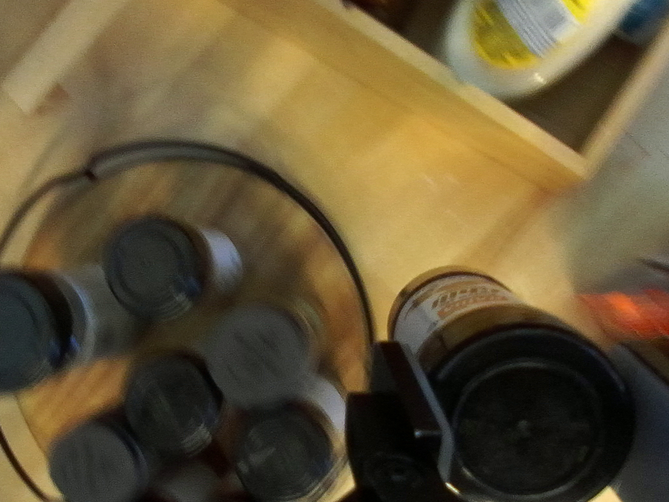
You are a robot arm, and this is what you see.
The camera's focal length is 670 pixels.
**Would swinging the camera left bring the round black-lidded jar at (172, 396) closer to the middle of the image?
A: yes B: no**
A: yes

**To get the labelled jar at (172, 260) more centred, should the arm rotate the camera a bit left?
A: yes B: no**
A: yes

